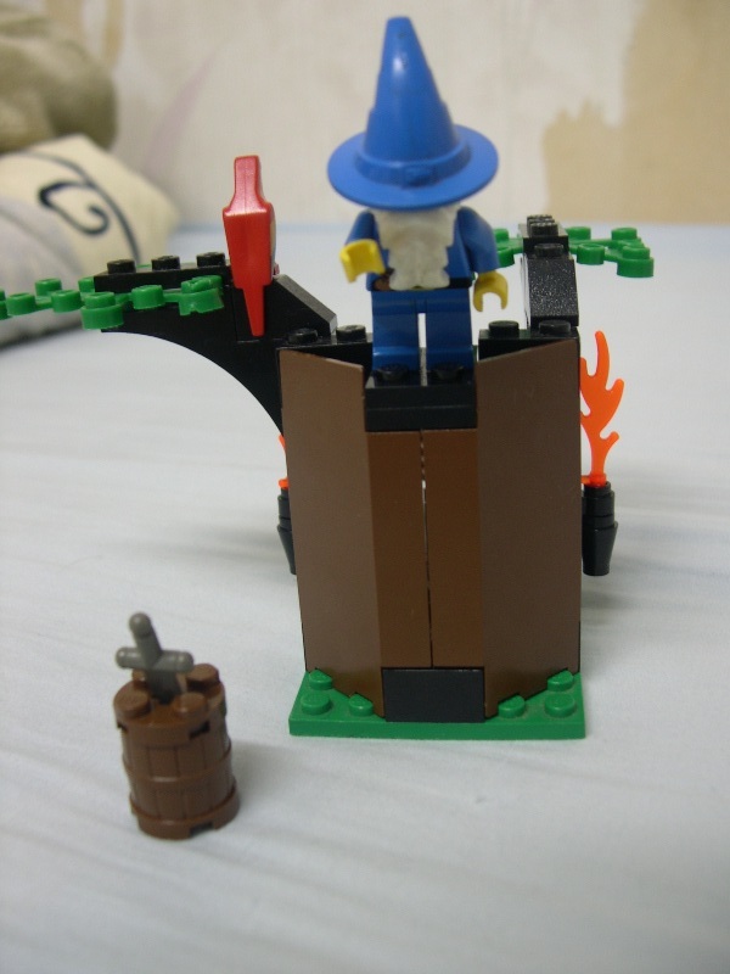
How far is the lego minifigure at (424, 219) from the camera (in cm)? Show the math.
Edges: (393, 17), (440, 374)
Physical size ≈ 5.1 cm
Apparent size = √((440 - 393)² + (374 - 17)²) = 360 px
Focal length ≈ 1070 px
Distance = focal length · physical size / apparent size = 1070 · 5.1 / 360 = 15.2 cm
